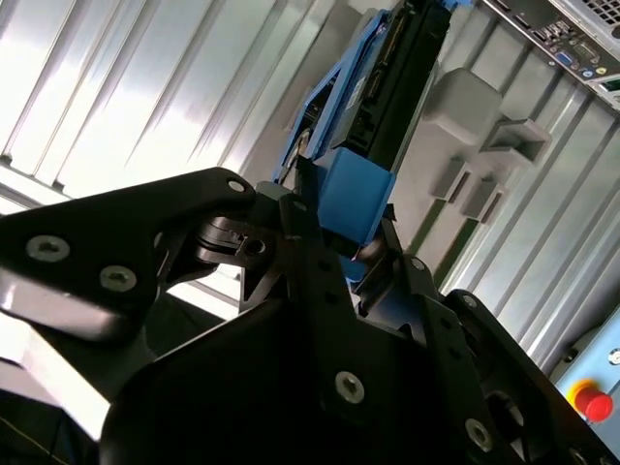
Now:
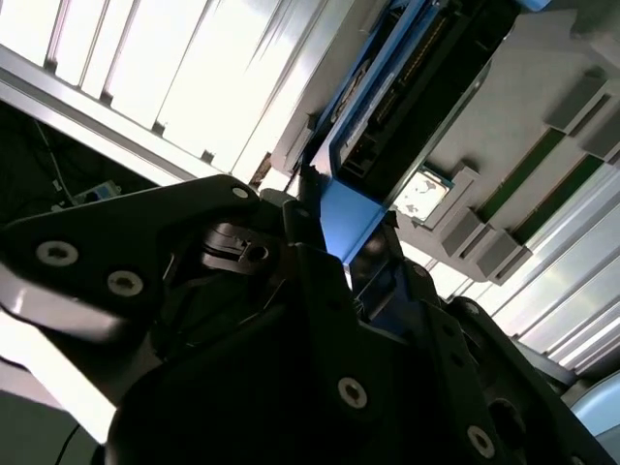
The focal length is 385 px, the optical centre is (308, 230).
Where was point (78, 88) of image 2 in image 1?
[32, 176]
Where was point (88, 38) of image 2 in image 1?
[48, 132]
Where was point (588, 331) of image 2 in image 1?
hidden
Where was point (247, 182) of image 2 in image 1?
hidden
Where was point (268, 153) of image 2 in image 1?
hidden
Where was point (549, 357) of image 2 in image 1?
hidden
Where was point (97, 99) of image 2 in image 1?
[49, 186]
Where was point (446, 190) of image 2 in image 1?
hidden
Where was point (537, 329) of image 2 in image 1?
hidden
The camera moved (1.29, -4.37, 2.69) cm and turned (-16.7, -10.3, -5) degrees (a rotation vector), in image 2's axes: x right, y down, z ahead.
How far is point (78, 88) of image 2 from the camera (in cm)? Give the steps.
Match in image 1: (32, 176)
Lens distortion: small
Without the rotation = (32, 176) rotated by (16.7, 10.3, 5) degrees = (117, 44)
Shift in y = 44 − 88 = -44 px
Pixels from centre = 44 − 230 = -186 px
Depth = (focal length × move down − pixels from centre × move ahead) ÷ shift = (385 × (-4.37) − (-186) × 2.69) ÷ (-44) = (-1682.45 − (-500.34)) ÷ (-44) = -1182.11 ÷ (-44) = 26.9 cm
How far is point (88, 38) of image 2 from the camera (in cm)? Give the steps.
Match in image 1: (48, 132)
Lens distortion: small
Without the rotation = (48, 132) rotated by (16.7, 10.3, 5) degrees = (128, -5)
Shift in y = -5 − 38 = -43 px
Pixels from centre = -5 − 230 = -235 px
Depth = (focal length × move down − pixels from centre × move ahead) ÷ shift = (385 × (-4.37) − (-235) × 2.69) ÷ (-43) = (-1682.45 − (-632.15)) ÷ (-43) = -1050.3 ÷ (-43) = 24.4 cm
